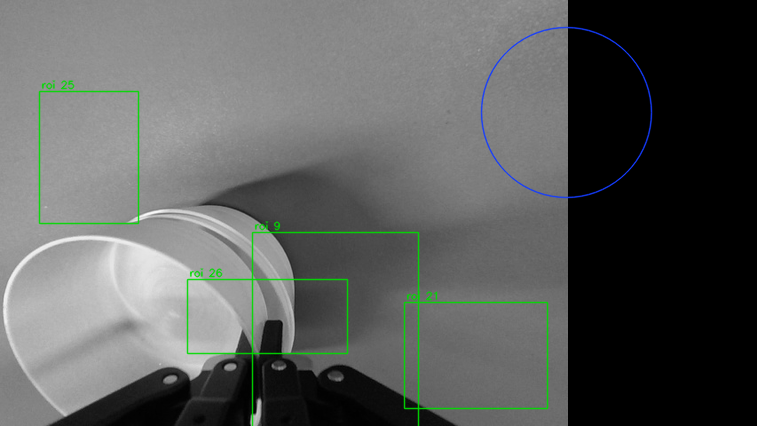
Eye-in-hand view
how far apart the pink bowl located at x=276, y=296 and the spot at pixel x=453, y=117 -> ~12.7cm
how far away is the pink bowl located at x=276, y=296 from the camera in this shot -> ~16.8cm
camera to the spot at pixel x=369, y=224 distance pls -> ~20.4cm
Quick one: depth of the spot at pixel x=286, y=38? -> ~18.5cm
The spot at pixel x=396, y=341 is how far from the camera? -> ~22.4cm
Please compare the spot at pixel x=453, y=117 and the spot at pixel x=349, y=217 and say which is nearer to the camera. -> the spot at pixel x=453, y=117
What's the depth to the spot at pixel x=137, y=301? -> ~19.2cm
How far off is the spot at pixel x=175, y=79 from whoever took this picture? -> ~20.8cm
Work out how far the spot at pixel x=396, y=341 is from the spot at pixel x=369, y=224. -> ~8.2cm
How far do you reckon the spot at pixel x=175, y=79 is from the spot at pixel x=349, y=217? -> ~13.5cm
